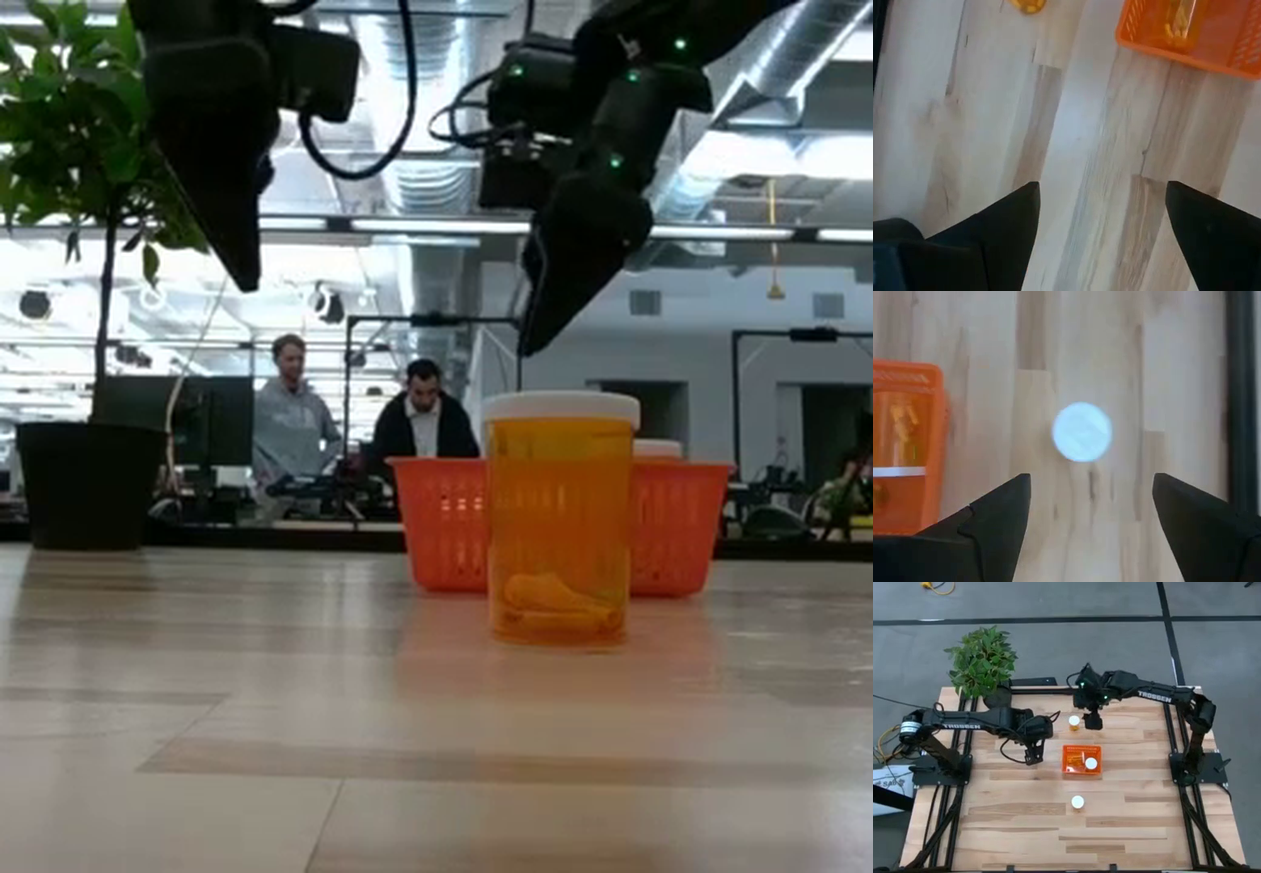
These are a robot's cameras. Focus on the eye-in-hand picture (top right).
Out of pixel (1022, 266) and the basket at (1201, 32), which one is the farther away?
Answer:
basket at (1201, 32)
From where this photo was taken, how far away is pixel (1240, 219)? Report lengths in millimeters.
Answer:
68
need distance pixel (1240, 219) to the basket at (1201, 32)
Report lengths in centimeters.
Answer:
22.2
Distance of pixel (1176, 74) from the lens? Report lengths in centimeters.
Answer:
24.3
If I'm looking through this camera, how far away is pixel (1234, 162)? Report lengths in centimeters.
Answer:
23.6
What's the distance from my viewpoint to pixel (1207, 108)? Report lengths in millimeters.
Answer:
239
